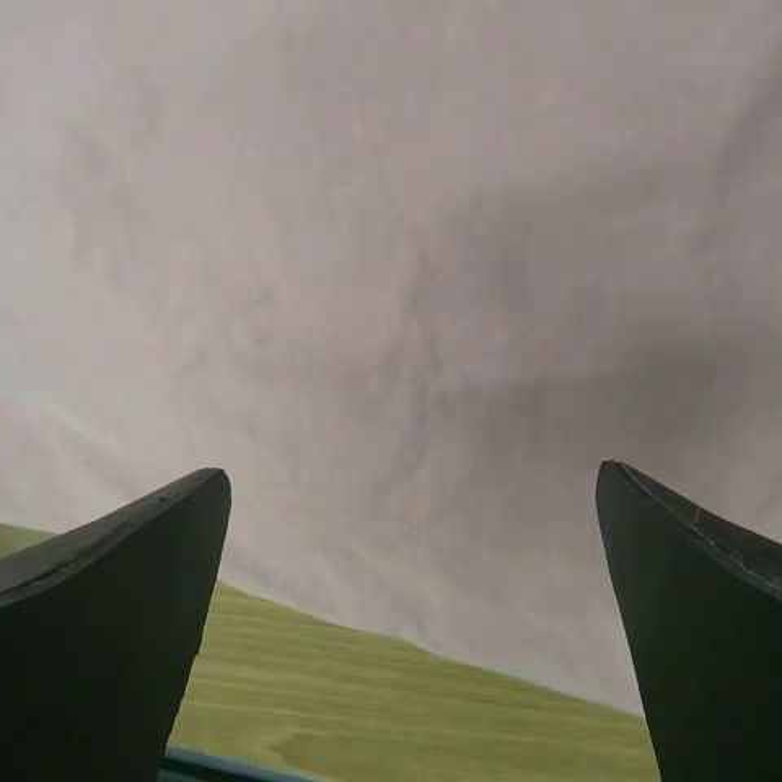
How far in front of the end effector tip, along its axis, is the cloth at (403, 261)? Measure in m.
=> 0.085 meters
